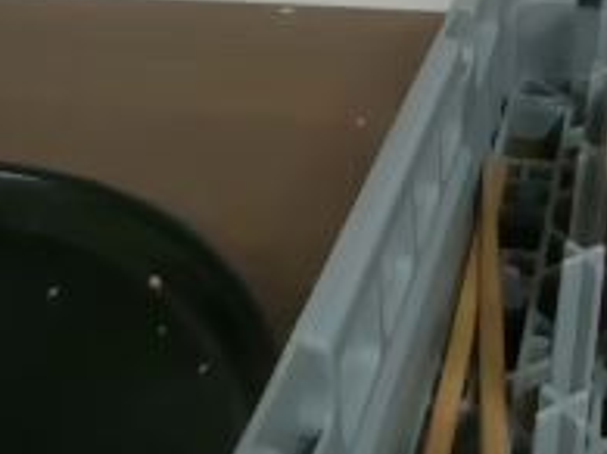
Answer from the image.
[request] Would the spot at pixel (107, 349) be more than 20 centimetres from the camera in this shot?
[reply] Yep
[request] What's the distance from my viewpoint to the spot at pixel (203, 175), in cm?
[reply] About 48.1 centimetres
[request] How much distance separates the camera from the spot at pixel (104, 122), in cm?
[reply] About 53.1 centimetres
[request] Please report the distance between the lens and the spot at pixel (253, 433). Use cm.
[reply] About 19.9 centimetres
